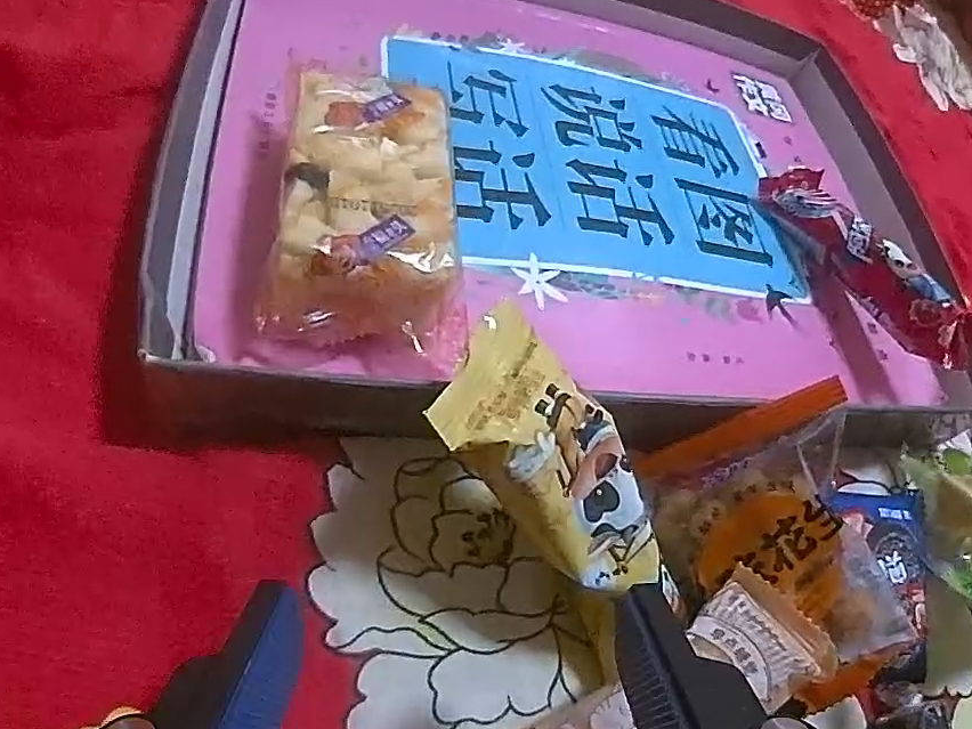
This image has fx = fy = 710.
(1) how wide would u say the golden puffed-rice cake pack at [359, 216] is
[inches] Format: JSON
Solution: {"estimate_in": 1.8}
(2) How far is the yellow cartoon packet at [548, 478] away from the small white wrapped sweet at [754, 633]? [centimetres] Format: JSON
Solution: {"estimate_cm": 6.6}
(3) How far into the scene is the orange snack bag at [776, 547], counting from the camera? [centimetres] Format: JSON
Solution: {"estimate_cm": 16.7}
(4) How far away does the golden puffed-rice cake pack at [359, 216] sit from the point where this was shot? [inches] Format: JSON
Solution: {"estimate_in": 6.8}
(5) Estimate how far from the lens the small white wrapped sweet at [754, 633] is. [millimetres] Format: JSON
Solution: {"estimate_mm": 152}
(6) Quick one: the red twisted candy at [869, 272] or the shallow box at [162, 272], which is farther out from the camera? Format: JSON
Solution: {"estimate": "red twisted candy"}
